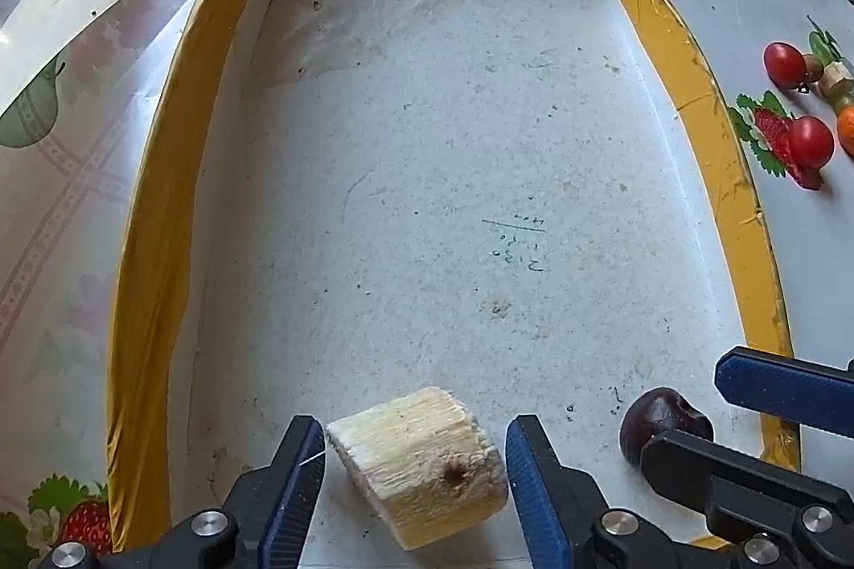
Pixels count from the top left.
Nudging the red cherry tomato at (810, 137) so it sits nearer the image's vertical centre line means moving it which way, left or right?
left
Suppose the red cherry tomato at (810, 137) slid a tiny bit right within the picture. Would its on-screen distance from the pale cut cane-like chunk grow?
yes
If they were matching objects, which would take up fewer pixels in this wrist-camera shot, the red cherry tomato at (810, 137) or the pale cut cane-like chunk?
the red cherry tomato
